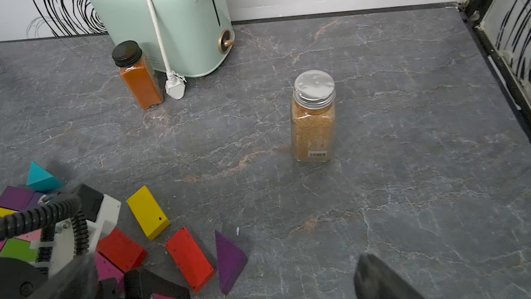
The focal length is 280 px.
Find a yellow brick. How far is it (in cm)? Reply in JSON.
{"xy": [148, 213], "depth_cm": 36.1}
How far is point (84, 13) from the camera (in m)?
0.68
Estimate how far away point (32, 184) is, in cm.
40.9
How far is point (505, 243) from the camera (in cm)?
28.1
